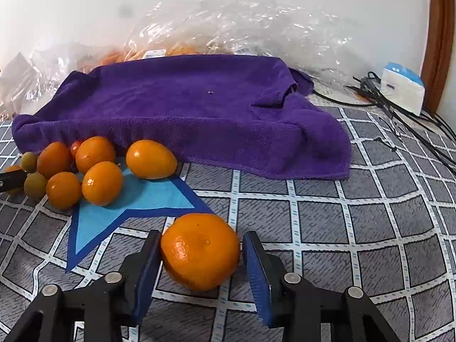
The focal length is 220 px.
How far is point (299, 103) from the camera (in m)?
0.18
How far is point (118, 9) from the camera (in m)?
0.38
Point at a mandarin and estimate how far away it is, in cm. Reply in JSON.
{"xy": [200, 250], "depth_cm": 9.8}
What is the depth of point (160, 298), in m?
0.11
